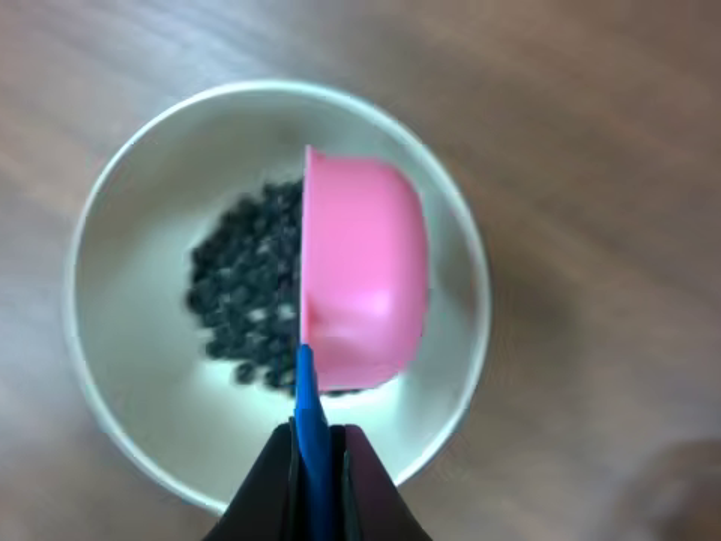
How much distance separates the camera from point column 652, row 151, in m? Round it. 0.25 m, roughly.
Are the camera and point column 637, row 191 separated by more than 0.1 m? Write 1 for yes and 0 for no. 1
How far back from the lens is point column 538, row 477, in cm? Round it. Roughly 27 cm from the viewpoint.
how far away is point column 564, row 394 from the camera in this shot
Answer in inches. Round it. About 11 in from the camera.
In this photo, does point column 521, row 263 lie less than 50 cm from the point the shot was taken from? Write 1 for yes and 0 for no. 1
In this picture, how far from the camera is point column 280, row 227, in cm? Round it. 24 cm or so.
